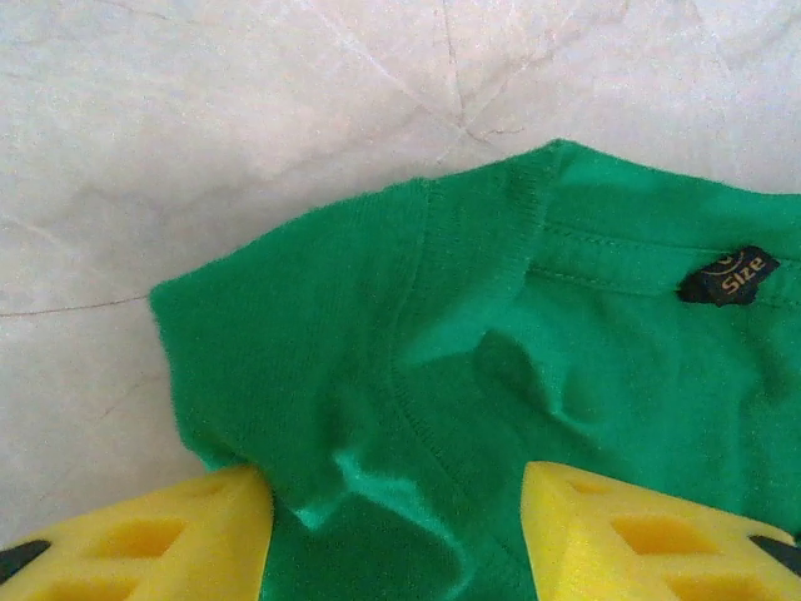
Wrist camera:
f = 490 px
In the wrist camera image, pointing straight at the black size label at <730, 274> requires the gripper to move up.
Compared with the jaws, the black size label at <730, 274> is off to the right.
The image puts the black size label at <730, 274> at a depth of 4.7 inches.
